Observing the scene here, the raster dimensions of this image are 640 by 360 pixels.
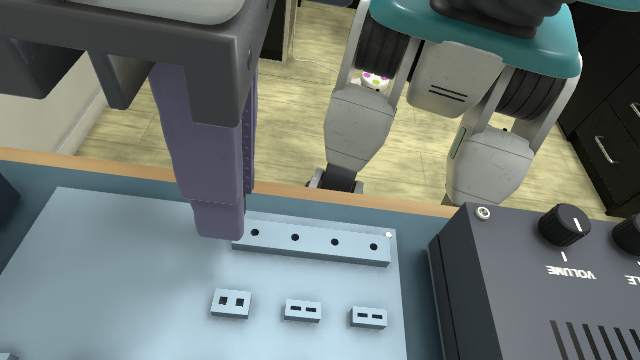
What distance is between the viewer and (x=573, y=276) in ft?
0.66

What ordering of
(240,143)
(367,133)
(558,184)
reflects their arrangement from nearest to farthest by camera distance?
1. (240,143)
2. (367,133)
3. (558,184)

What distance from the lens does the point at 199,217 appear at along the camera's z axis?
6.98 inches

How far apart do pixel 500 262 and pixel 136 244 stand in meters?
0.23

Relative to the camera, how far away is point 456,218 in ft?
0.76

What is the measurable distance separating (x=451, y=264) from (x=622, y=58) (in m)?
1.75

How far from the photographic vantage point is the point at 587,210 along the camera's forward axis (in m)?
1.43

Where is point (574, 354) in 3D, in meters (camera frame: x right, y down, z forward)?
(0.125, 0.086, 0.174)

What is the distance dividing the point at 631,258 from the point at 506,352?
11.6cm

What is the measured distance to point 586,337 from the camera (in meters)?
0.18

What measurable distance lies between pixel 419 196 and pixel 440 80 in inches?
32.56

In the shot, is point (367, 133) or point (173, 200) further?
point (367, 133)

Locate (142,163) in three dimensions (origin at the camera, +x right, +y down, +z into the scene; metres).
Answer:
(-0.630, -0.059, 1.249)

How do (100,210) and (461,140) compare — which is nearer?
(100,210)

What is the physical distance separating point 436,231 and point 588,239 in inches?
3.87

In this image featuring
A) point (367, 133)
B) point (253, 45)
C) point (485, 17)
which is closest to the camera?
point (253, 45)

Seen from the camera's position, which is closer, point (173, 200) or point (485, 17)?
point (173, 200)

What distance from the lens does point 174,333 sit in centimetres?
20.6

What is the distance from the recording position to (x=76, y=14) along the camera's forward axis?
53mm

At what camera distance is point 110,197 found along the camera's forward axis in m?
0.25

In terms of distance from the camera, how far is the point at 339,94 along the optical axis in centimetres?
64.0

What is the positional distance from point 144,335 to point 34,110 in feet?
3.77

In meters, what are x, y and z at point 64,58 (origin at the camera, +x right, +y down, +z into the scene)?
(-0.051, -0.024, 0.071)
